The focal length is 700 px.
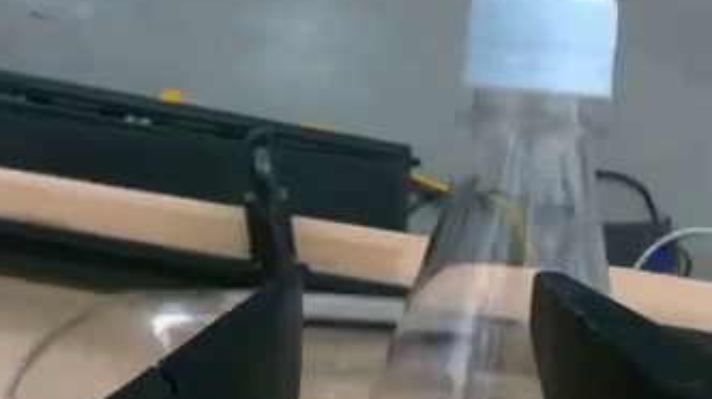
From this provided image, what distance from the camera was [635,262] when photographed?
1196mm

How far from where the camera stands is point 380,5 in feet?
4.33

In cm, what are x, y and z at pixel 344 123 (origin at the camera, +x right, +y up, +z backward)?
(-2.0, 13.5, -123.9)

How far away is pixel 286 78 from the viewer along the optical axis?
1252 mm

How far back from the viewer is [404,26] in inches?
51.67

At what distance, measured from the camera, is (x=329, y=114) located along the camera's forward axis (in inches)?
48.80

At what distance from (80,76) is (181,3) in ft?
0.73

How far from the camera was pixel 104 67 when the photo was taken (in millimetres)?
1218

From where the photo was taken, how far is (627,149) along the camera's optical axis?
4.285ft

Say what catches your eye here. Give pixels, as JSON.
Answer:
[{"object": "clear bottle", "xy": [509, 243]}]

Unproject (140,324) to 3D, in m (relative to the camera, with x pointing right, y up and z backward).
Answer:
(-0.085, -0.050, -0.278)

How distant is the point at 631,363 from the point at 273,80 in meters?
1.21

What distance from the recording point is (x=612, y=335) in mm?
83

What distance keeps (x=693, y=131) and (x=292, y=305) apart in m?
1.41

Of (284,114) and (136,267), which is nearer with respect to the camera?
(136,267)

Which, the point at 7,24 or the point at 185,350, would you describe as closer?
the point at 185,350

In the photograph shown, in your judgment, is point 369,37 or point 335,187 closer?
point 335,187

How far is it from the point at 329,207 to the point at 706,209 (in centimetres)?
91.8
